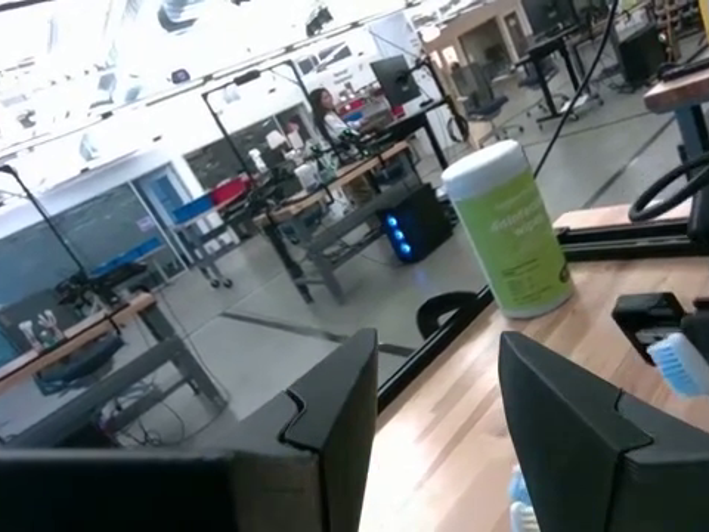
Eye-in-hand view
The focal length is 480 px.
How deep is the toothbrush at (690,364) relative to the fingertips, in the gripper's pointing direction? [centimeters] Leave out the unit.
11.4

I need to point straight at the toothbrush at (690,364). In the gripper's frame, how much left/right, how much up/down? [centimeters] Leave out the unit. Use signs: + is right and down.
(13.4, 7.2)

